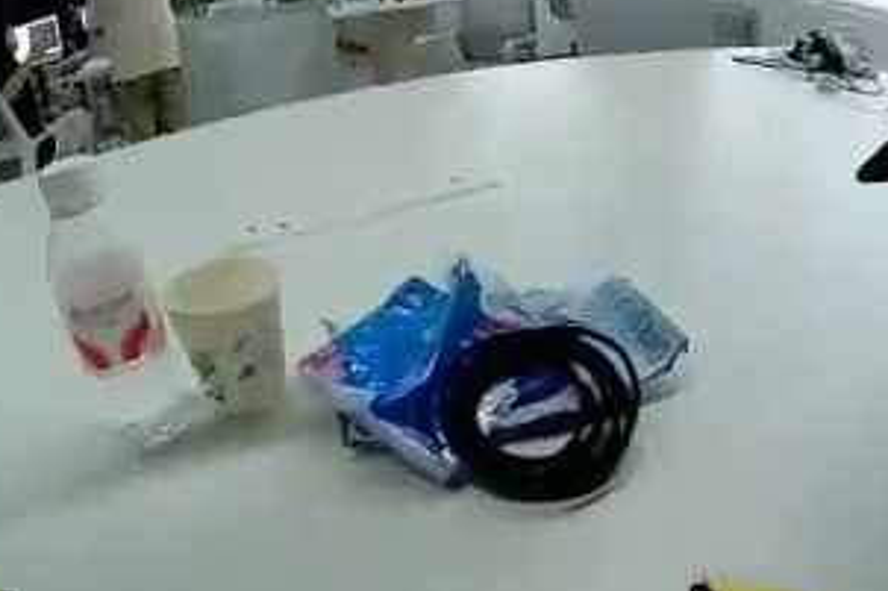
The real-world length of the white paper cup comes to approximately 9.4 cm.
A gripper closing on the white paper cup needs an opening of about 6.0 cm.
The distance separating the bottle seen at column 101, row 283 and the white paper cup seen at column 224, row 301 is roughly 8.0 cm.
